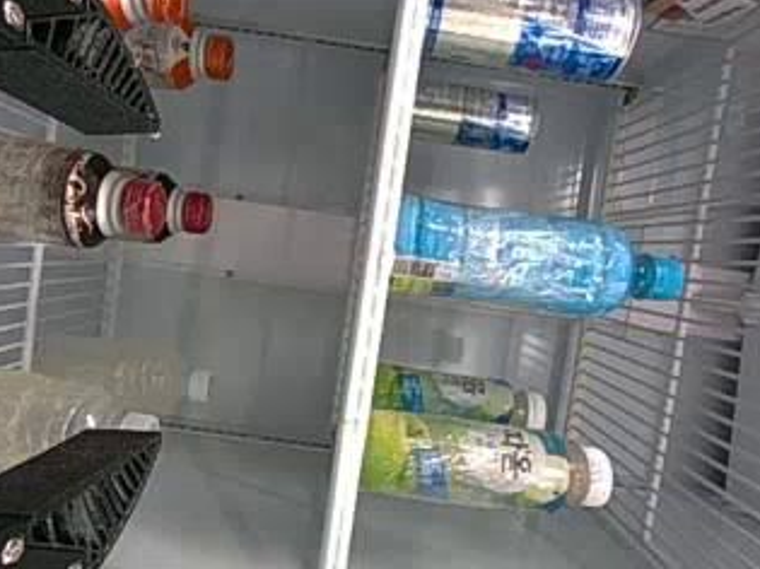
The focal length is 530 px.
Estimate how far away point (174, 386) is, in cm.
48.1
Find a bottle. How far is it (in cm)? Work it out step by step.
Position in the image: (548, 264)
Opposite edges: (533, 309), (547, 216)
Size in pixels = √((547 - 533)² + (309 - 216)²) = 94 px
Real size ≈ 6.1 cm
Distance = focal length × real size / size in pixels = 530 × 6.1 / 94 = 34.4 cm
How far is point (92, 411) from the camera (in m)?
0.34
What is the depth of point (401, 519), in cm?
50.3
